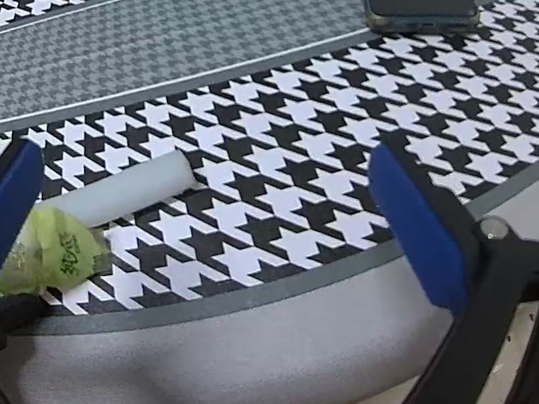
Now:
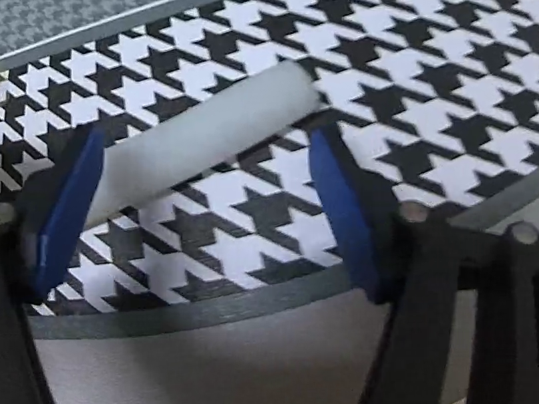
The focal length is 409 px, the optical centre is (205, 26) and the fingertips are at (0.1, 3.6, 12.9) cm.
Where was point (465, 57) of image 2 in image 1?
[325, 155]
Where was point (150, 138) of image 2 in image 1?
[73, 196]
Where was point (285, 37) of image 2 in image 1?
[184, 134]
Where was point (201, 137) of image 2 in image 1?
[108, 199]
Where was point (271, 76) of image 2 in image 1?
[162, 162]
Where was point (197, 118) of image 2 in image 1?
[106, 186]
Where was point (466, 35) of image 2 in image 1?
[331, 138]
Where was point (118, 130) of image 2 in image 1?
[55, 190]
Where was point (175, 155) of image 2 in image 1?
[88, 209]
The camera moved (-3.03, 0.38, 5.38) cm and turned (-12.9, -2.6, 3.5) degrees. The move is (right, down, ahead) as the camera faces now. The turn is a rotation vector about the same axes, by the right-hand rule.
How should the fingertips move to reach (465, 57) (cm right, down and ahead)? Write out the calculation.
Same point in image 1: (325, 155)
Lens distortion: too large to triangulate
Estimated depth: about 13.0 cm
Right of the camera: about 9.7 cm
Down from the camera: about 1.1 cm
Offset = (right, down, depth) - fingertips = (9.7, 1.1, 13.0) - (0.1, 3.6, 12.9) = (9.6, -2.5, 0.1) cm
Between the fingers? no
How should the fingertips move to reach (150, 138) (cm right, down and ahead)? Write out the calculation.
Same point in image 1: (73, 196)
Lens distortion: too large to triangulate
Estimated depth: about 13.3 cm
Right of the camera = (x - centre x) * depth / focal length = (150 - 205) * 13.3 / 409 = -1.8 cm
Down from the camera = (y - centre y) * depth / focal length = (138 - 26) * 13.3 / 409 = 3.6 cm
Offset = (right, down, depth) - fingertips = (-1.8, 3.6, 13.3) - (0.1, 3.6, 12.9) = (-1.9, 0.0, 0.4) cm
Between the fingers? yes
